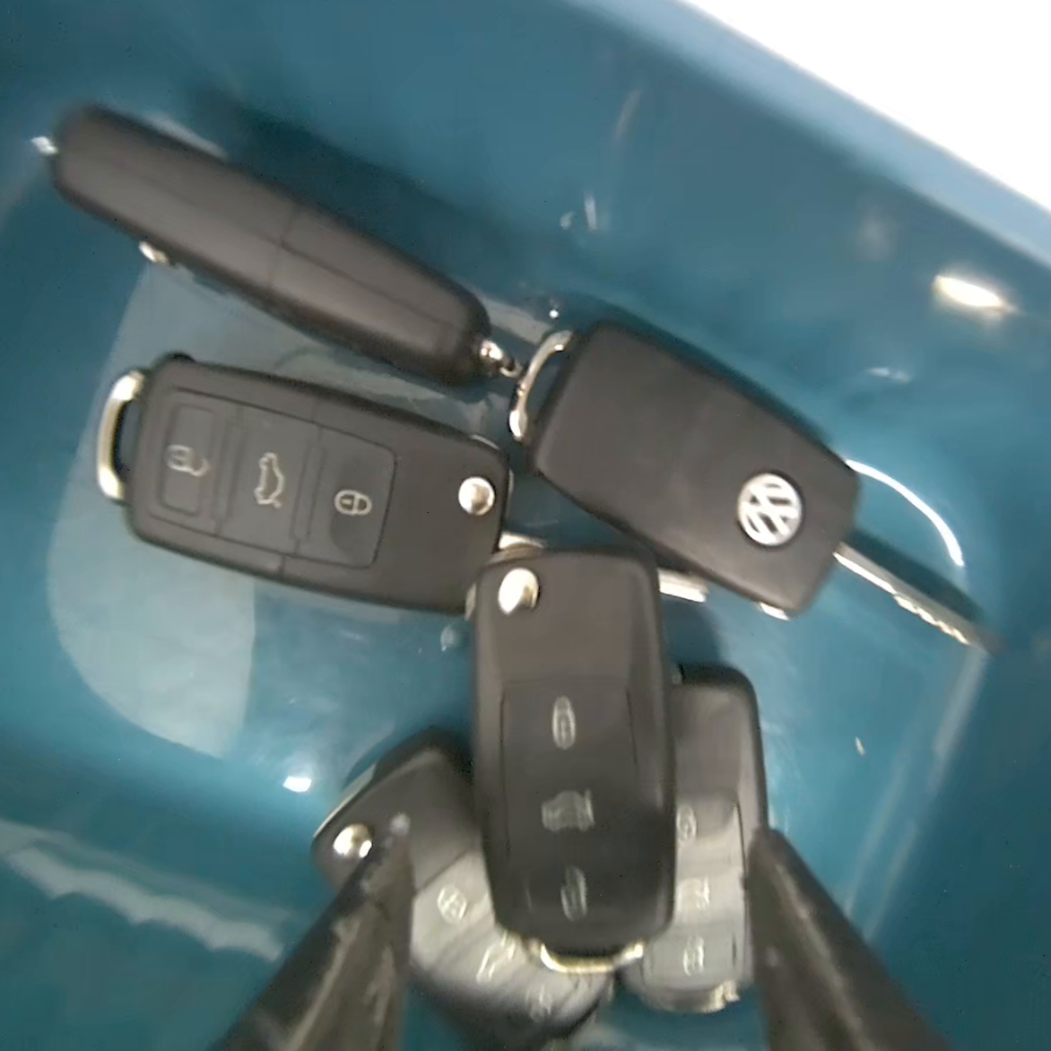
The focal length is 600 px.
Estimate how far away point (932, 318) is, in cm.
8.0
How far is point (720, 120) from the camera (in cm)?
6.3
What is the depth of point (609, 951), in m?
0.10
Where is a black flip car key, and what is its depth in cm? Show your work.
Position in the image: (291, 481)
Edge pixels: (99, 434), (498, 533)
Size in the image = sqrt((498 - 99)**2 + (533 - 434)**2) = 411 px
True size ~ 7.1 cm
Depth = focal length * true size / size in the image = 600 * 7.1 / 411 = 10.4 cm
